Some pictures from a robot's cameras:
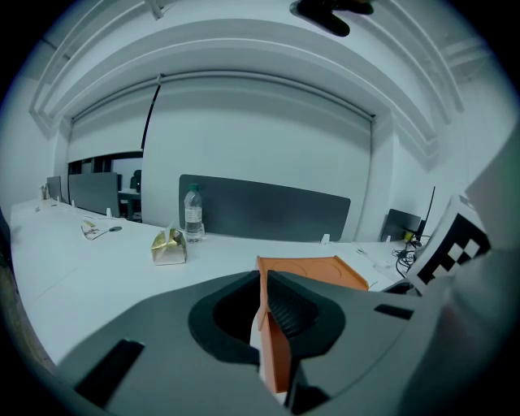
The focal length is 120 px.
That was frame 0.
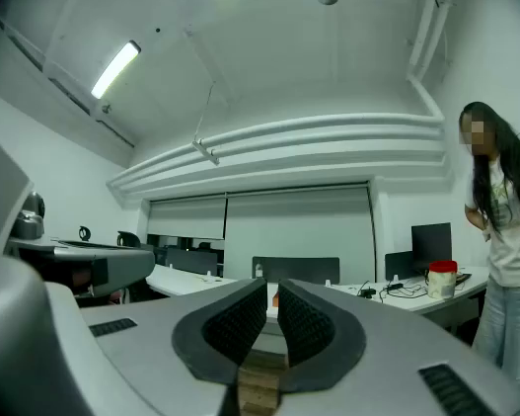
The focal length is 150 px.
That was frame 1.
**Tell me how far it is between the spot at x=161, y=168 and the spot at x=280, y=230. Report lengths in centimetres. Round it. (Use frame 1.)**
186 cm

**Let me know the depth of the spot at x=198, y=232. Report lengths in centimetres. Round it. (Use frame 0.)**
45 cm

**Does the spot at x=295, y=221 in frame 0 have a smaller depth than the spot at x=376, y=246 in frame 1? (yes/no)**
Yes

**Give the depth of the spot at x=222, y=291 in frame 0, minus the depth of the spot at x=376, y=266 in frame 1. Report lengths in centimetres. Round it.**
-116 cm

